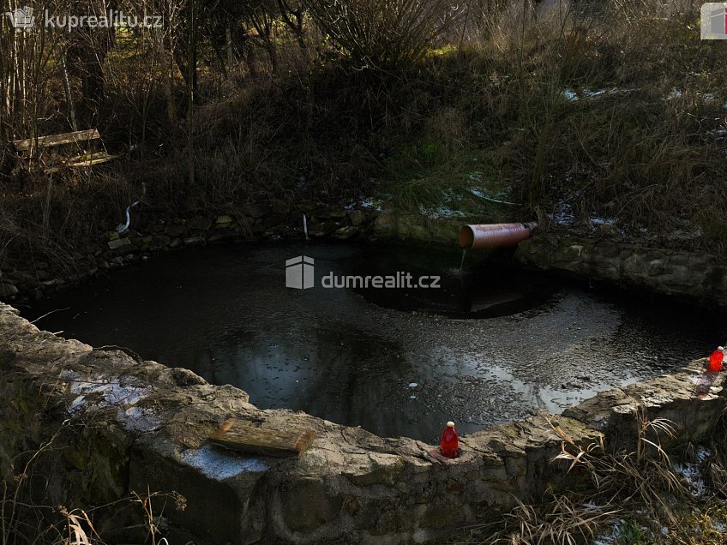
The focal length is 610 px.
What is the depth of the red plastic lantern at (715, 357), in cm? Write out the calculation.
Edges: (719, 346), (715, 372)
Real size ≈ 19.6 cm
Size in pixels = √((719 - 715)² + (372 - 346)²) = 26 px
Depth = focal length × real size / size in pixels = 610 × 19.6 / 26 = 459.8 cm
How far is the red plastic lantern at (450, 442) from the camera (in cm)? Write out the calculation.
Edges: (450, 421), (450, 458)
Real size ≈ 19.8 cm
Size in pixels = 458 - 421 = 37 px
Depth = focal length × real size / size in pixels = 610 × 19.8 / 37 = 326.4 cm
